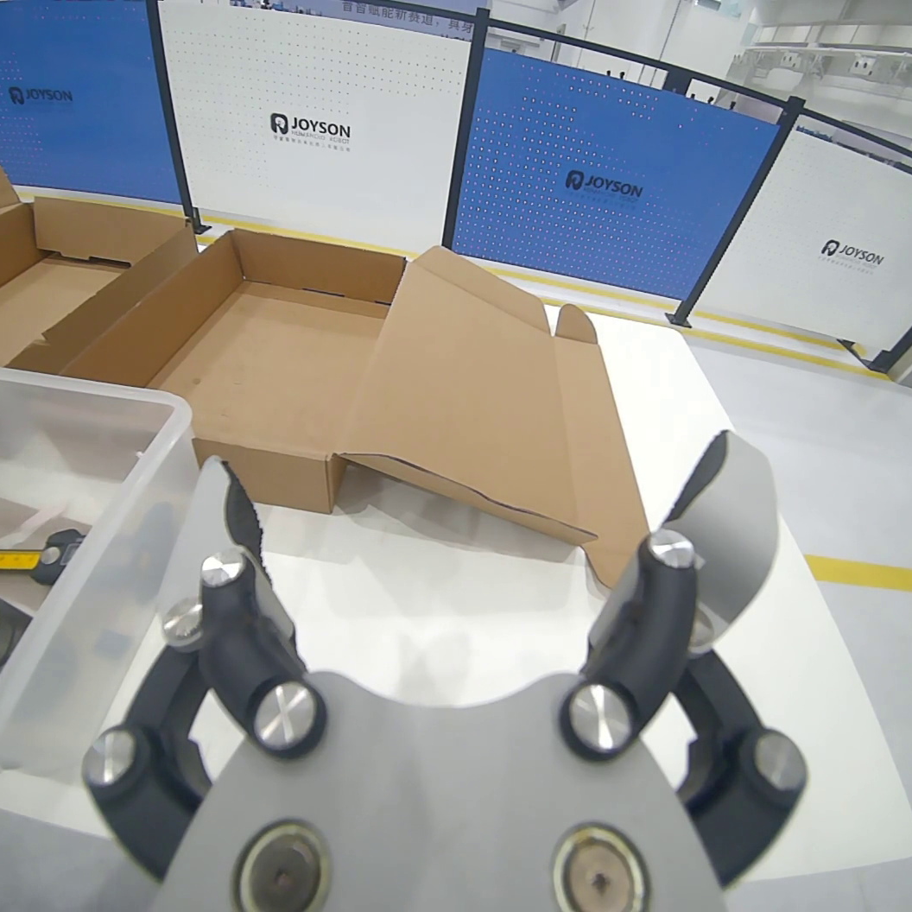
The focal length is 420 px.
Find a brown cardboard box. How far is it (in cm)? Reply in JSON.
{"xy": [454, 390], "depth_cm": 35.7}
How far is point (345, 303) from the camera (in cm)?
51.8
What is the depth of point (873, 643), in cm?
114.4
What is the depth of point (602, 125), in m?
1.88
